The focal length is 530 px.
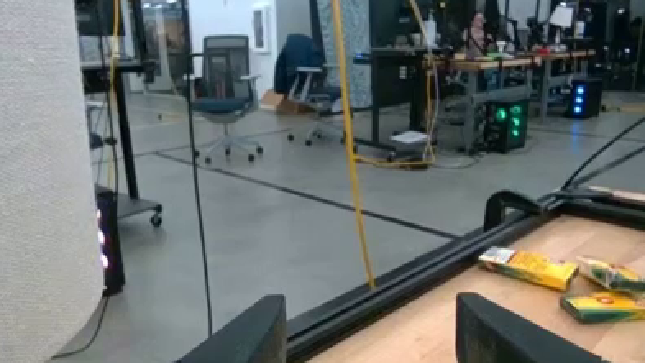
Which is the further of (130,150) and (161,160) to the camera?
(161,160)

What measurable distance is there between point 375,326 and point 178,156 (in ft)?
14.758

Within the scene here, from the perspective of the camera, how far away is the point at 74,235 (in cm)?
17.2

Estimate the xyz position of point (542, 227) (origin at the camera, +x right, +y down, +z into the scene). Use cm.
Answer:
(29.0, 6.1, 69.9)

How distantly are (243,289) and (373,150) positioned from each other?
265.9cm

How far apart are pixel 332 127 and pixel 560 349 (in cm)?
536.2

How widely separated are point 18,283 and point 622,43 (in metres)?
6.036

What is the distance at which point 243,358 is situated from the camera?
2.89 inches

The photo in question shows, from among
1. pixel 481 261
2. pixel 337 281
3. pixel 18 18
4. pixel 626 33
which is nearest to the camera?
pixel 18 18

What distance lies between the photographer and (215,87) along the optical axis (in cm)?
468.0

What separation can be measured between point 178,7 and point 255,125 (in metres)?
1.397

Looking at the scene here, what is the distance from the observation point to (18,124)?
15.3cm

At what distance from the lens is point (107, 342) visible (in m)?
1.933

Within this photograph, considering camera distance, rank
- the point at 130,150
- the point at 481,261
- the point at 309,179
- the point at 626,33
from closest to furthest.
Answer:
1. the point at 481,261
2. the point at 130,150
3. the point at 309,179
4. the point at 626,33

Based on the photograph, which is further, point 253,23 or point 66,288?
point 253,23

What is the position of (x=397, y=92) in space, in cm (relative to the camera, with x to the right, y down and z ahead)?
(65.6, -76.5, 471.2)

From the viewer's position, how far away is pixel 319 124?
543.2 centimetres

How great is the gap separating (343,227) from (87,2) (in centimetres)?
175.5

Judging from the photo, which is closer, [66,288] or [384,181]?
[66,288]

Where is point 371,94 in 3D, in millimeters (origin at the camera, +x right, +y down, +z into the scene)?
(430, -757, 4747)

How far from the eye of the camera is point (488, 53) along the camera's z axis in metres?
4.850

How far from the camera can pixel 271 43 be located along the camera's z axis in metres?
5.713

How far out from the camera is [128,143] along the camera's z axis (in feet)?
10.638
